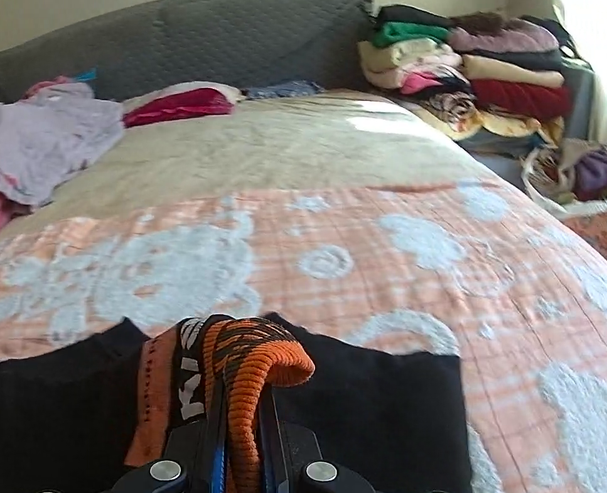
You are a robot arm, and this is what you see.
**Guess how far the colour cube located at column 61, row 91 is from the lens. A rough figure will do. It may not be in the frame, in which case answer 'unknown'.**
unknown

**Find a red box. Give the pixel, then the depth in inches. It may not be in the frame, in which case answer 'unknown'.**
unknown

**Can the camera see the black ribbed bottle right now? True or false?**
False

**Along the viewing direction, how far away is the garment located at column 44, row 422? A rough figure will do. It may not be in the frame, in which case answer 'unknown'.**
The camera is 8in from the garment located at column 44, row 422.

